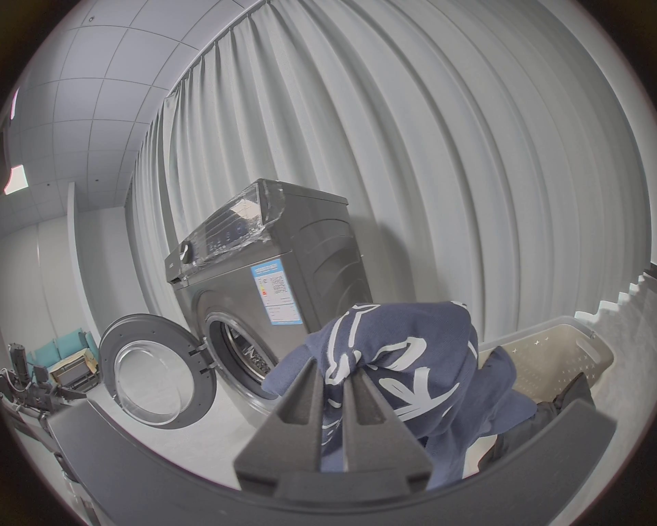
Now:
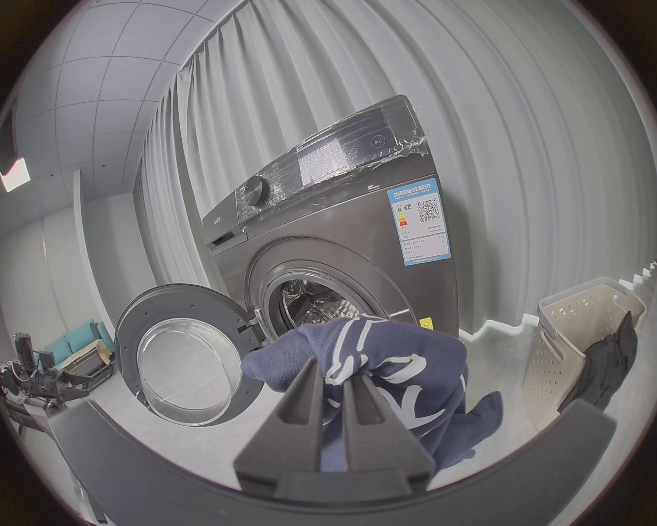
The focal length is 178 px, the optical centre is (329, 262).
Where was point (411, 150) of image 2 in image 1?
[257, 237]
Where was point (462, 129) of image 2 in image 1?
[409, 162]
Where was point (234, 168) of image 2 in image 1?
[206, 200]
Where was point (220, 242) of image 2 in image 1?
[175, 282]
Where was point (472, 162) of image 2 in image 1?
[417, 196]
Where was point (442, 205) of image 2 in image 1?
[288, 282]
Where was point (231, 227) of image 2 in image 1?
[178, 274]
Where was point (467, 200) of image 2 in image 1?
[407, 237]
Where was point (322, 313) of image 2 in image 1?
hidden
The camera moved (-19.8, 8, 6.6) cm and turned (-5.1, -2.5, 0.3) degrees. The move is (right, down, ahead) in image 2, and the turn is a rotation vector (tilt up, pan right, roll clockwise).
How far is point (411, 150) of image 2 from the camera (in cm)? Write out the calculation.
In image 1: (257, 237)
Lens distortion: too large to triangulate
Depth: about 18.6 cm
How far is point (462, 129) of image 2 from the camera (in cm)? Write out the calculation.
In image 1: (409, 162)
Lens distortion: too large to triangulate
Depth: about 51.1 cm
